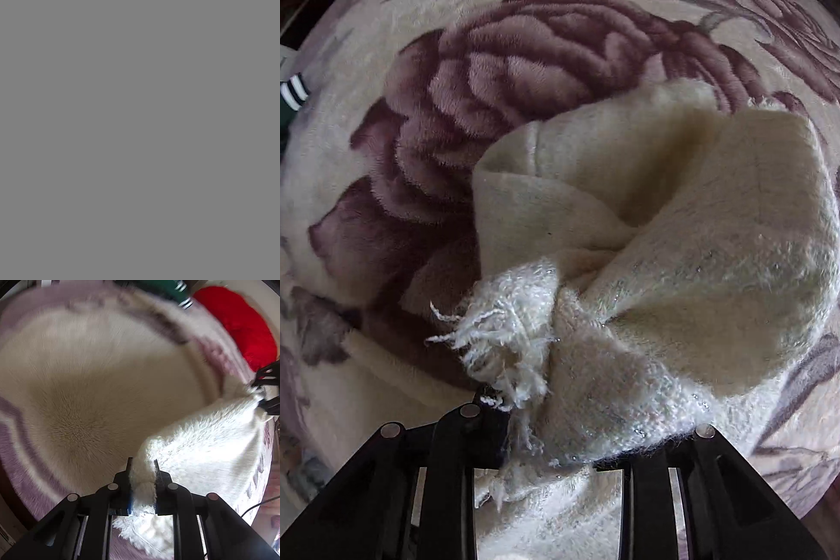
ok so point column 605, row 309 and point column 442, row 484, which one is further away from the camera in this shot Point column 605, row 309
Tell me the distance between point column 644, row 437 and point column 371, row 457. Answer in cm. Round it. 7 cm
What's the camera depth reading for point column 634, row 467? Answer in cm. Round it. 5 cm
